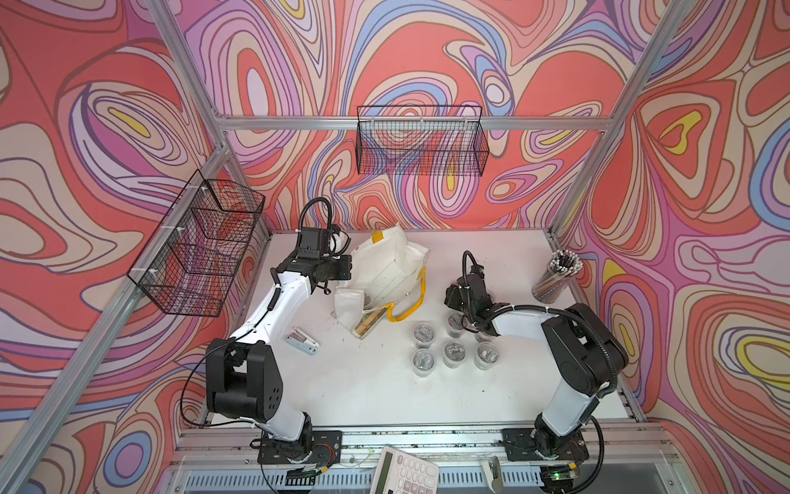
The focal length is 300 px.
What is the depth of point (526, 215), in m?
1.22
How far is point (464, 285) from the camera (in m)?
0.75
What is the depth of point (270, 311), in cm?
50.5
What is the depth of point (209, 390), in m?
0.45
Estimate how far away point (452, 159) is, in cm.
103.3
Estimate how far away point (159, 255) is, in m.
0.65
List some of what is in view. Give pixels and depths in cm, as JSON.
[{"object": "pencil holder with pencils", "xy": [551, 285], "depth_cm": 95.3}, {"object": "silver stapler", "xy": [300, 340], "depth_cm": 90.5}]
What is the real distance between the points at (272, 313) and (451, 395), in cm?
56.4
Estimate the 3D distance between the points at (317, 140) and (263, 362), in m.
0.76
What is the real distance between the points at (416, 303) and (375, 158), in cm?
50.6
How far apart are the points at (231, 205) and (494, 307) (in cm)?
87.5
